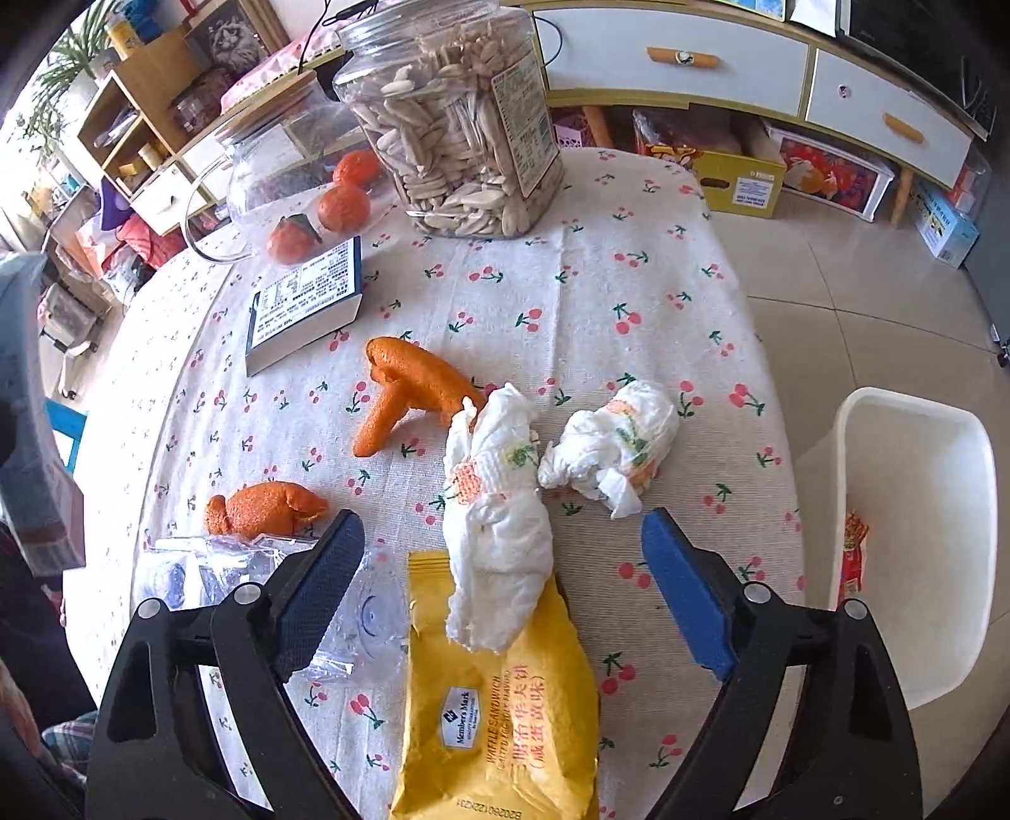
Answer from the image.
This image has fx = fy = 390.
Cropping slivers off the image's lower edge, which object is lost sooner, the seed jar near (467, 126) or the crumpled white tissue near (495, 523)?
The crumpled white tissue.
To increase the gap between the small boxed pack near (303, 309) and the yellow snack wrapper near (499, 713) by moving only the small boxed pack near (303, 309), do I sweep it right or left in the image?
Left.
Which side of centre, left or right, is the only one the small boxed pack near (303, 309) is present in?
Left.
